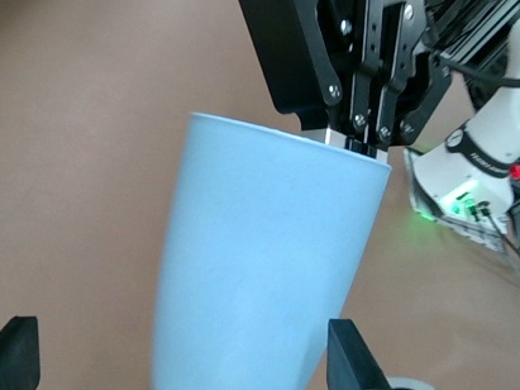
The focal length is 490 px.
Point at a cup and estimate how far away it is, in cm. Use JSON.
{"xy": [276, 209], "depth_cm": 15.0}
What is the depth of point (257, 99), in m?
0.986
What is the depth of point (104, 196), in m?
0.674
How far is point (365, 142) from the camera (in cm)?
20.2
